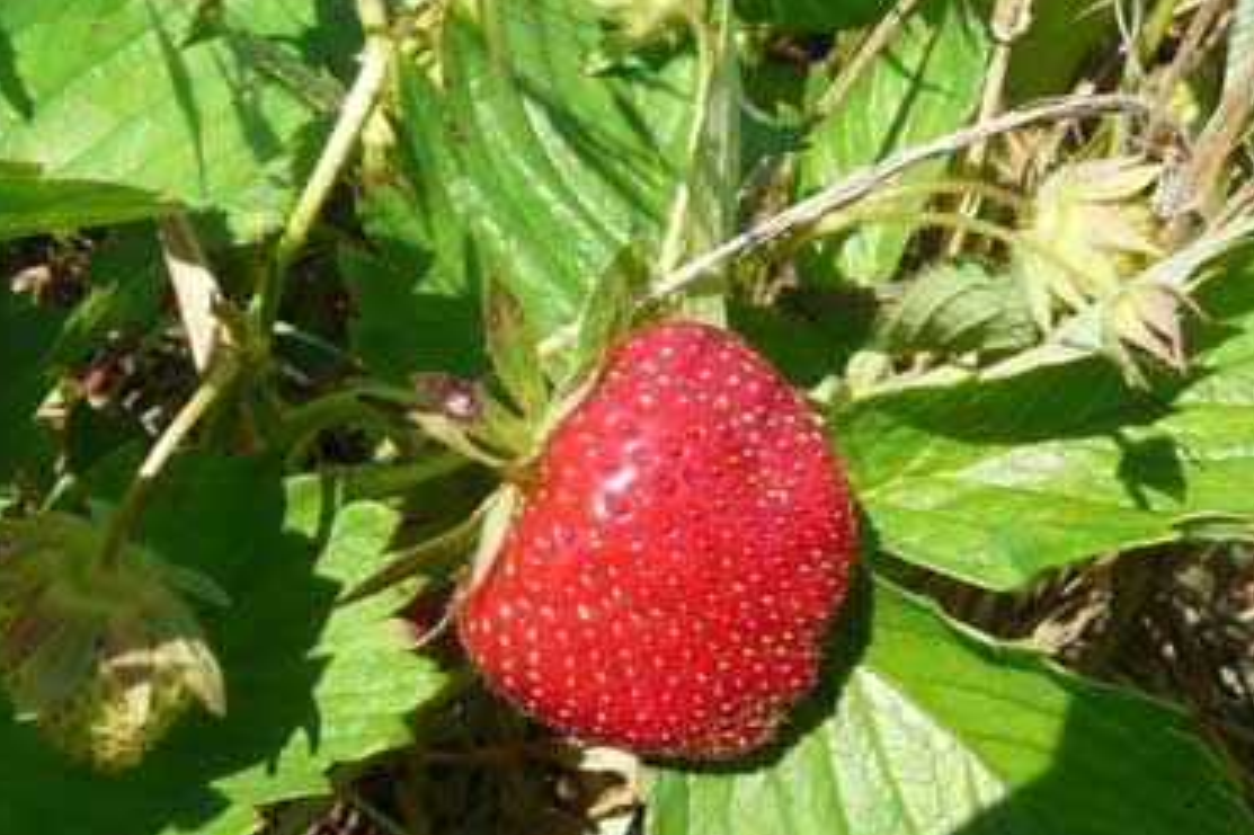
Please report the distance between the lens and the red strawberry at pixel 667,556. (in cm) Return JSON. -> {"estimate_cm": 24.5}
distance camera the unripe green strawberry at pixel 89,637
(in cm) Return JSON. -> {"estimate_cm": 24.1}
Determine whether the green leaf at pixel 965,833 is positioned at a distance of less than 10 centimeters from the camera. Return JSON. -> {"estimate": false}
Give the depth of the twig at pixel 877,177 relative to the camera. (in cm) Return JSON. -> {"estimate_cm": 25.3}
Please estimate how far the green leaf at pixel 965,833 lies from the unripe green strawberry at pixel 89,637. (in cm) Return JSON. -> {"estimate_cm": 6.9}
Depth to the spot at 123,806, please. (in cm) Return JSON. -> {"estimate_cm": 25.5}
